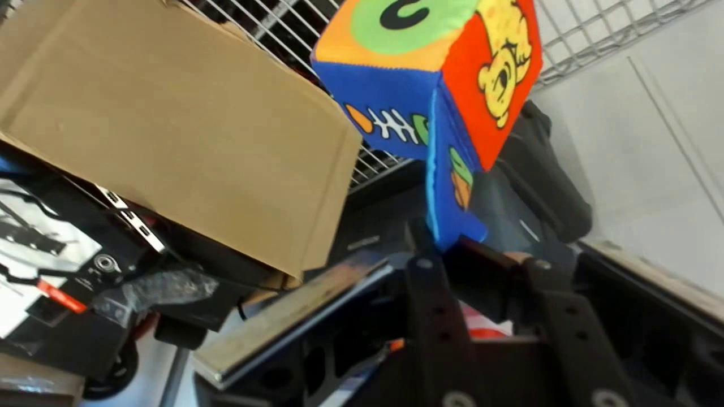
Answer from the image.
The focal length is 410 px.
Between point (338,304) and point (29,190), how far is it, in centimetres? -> 37 centimetres
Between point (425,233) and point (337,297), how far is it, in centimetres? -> 5 centimetres
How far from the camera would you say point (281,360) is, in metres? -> 0.09 metres
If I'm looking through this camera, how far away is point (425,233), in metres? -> 0.15 metres
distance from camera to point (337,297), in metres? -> 0.11 metres
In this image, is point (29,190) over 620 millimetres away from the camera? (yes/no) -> No
